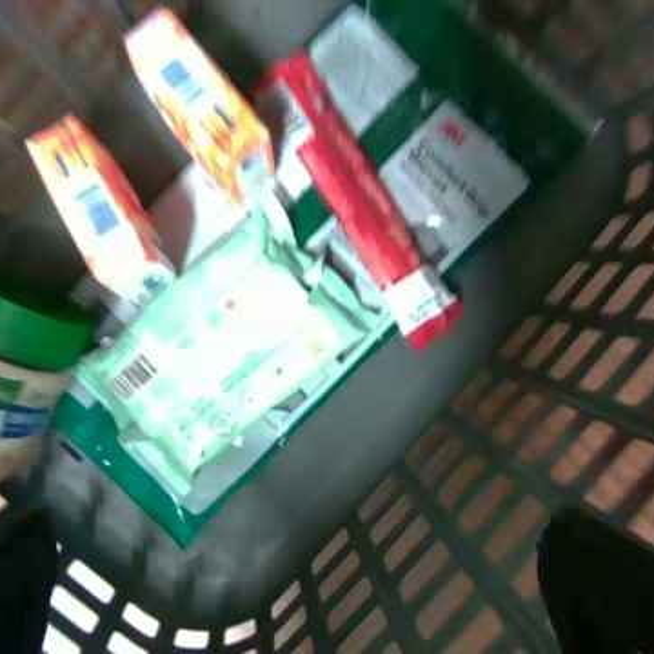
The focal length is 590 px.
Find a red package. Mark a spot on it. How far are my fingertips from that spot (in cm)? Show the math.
Where the fingertips would meet: pixel (287, 536), depth ≈ 9.5 cm
Red package: pixel (424, 306), depth ≈ 29.4 cm
Ahead = object depth - fingertip depth = 29.4 - 9.5 = 19.9 cm
Right of the fingertips ≈ 6.6 cm
Down from the fingertips ≈ -4.4 cm
Total distance = √(ahead² + right² + down²) = √(19.9² + 6.6² + (-4.4)²) = 21.4 cm
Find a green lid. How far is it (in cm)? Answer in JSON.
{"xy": [8, 317], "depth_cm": 24.1}
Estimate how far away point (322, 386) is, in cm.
30.5
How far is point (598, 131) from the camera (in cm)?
30.2
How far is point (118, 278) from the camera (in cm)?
24.9
